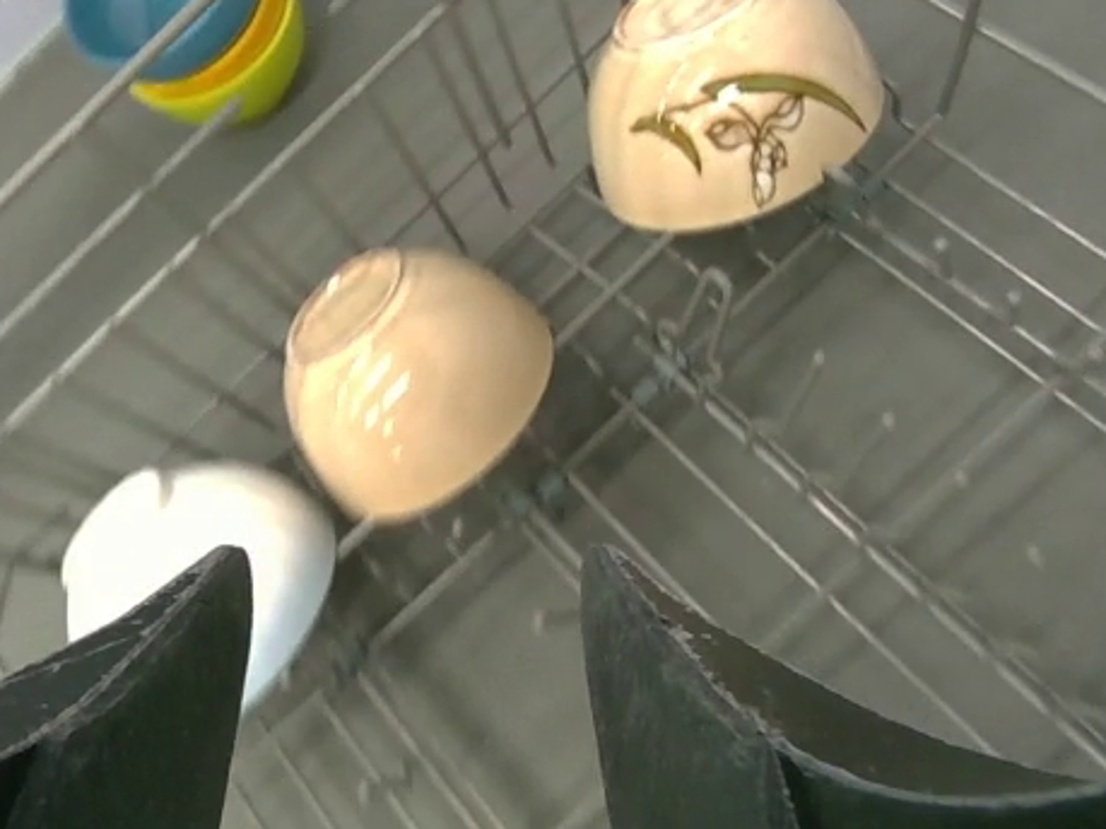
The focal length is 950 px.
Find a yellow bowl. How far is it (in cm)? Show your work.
Position in the image: (254, 71)
Edge pixels: (181, 119), (299, 3)
Span in the image = √((299 - 181)² + (119 - 3)²) = 165 px
Actual span ≈ 9.1 cm
Depth = focal length · actual span / span in the image = 950 · 9.1 / 165 = 52.4 cm
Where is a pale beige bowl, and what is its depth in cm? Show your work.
Position in the image: (736, 80)
Edge pixels: (592, 144), (858, 37)
Span in the image = √((858 - 592)² + (144 - 37)²) = 287 px
Actual span ≈ 10.4 cm
Depth = focal length · actual span / span in the image = 950 · 10.4 / 287 = 34.4 cm
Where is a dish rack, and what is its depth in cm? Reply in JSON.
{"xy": [890, 420], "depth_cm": 40.1}
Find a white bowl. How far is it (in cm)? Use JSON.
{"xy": [157, 521], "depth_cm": 35.2}
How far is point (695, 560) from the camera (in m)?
0.409
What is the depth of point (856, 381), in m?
0.411
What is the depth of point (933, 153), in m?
0.431
